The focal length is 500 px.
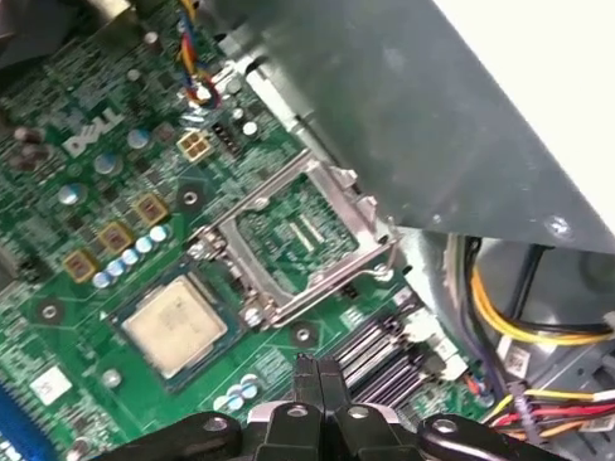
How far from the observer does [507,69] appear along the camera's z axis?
0.238 feet

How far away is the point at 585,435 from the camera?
9.12 inches

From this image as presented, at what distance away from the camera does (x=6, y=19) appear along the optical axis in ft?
0.46

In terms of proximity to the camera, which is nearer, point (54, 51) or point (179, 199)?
point (54, 51)

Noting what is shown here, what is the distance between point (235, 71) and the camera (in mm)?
208

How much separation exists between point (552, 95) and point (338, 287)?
132 millimetres

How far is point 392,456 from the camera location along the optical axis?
91 millimetres

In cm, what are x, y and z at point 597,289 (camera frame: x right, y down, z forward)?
(13.7, 2.8, 23.8)

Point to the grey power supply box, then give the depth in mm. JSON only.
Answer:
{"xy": [461, 49], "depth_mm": 74}

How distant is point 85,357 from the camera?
8.14 inches

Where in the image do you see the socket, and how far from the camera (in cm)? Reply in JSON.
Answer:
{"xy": [295, 239], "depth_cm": 21.3}

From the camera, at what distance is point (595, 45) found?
0.07 meters

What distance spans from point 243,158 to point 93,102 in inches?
2.60

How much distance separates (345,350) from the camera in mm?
213

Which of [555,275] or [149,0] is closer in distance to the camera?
[149,0]

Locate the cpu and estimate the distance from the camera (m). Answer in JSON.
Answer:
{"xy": [174, 323], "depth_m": 0.203}

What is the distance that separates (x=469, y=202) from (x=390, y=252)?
103mm

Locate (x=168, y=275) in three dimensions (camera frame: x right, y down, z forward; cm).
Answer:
(-5.8, 1.8, 20.5)

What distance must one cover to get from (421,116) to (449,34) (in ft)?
0.10
